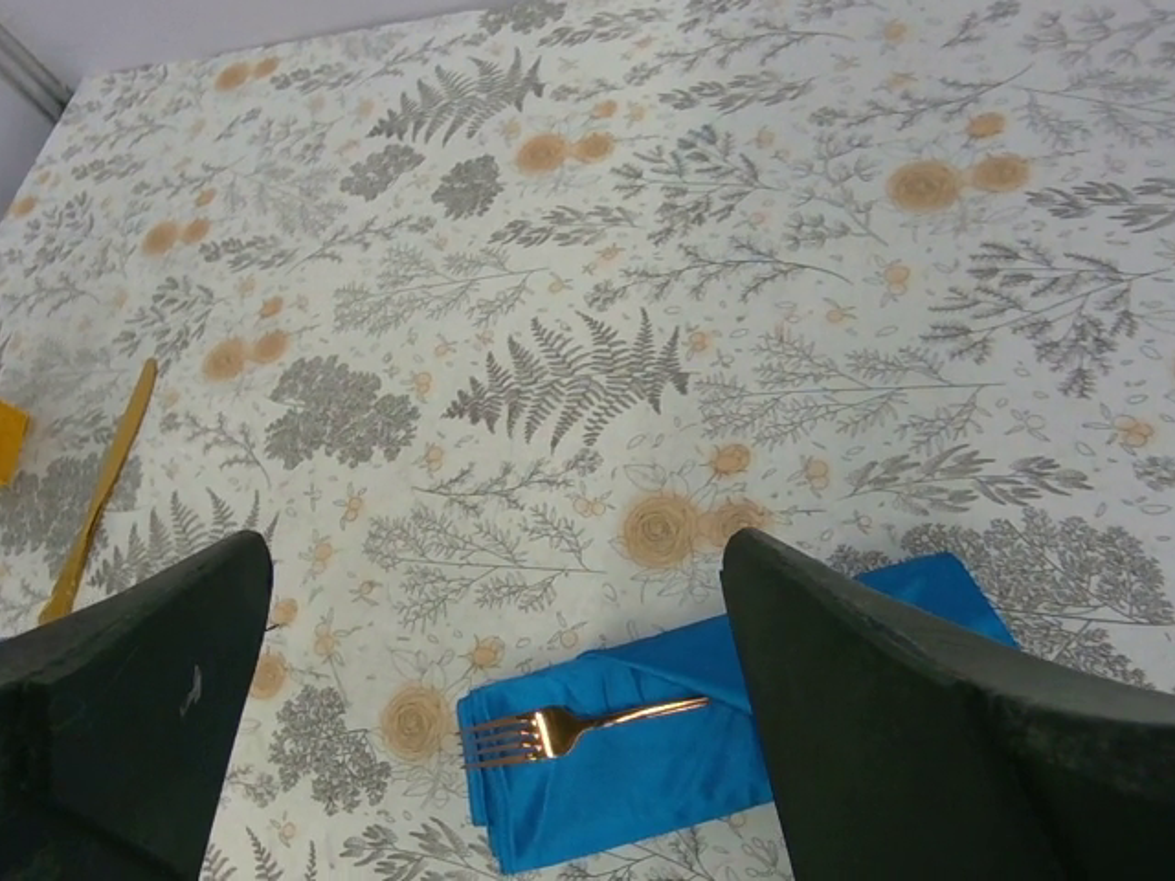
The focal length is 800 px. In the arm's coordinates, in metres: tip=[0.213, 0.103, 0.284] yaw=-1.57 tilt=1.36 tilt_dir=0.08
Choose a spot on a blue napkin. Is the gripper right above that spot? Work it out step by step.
Blue napkin: at (661, 775)
Where the gripper would land: (695, 731)
Gap right in the picture: about -0.018 m
Gap up in the picture: about -0.018 m
Picture right, in the arm's axes = (cos(yaw), sin(yaw)) = (cos(-1.57), sin(-1.57)) = (0.001, -1.000)
Picture up, in the arm's axes = (-sin(yaw), cos(yaw)) = (1.000, 0.001)
Move = gap right * picture right + gap up * picture up = -0.018 * (0.001, -1.000) + (-0.018) * (1.000, 0.001) = (-0.018, 0.018) m
Target = tip + move = (0.213, 0.103) + (-0.018, 0.018) = (0.195, 0.121) m
Distance to move = sqrt((-0.018)^2 + 0.018^2) = 0.025 m
Lined up (within 0.02 m)? 0.025 >= 0.02, so no
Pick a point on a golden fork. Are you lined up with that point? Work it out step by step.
Golden fork: at (538, 735)
Where the gripper would land: (695, 731)
Gap right in the picture: about -0.076 m
Gap up in the picture: about 0.002 m
Picture right, in the arm's axes = (cos(yaw), sin(yaw)) = (cos(-1.57), sin(-1.57)) = (0.001, -1.000)
Picture up, in the arm's axes = (-sin(yaw), cos(yaw)) = (1.000, 0.001)
Move = gap right * picture right + gap up * picture up = -0.076 * (0.001, -1.000) + 0.002 * (1.000, 0.001) = (0.002, 0.076) m
Target = tip + move = (0.213, 0.103) + (0.002, 0.076) = (0.215, 0.179) m
Distance to move = sqrt(0.002^2 + 0.076^2) = 0.076 m
Lined up (within 0.02 m)? 0.076 >= 0.02, so no
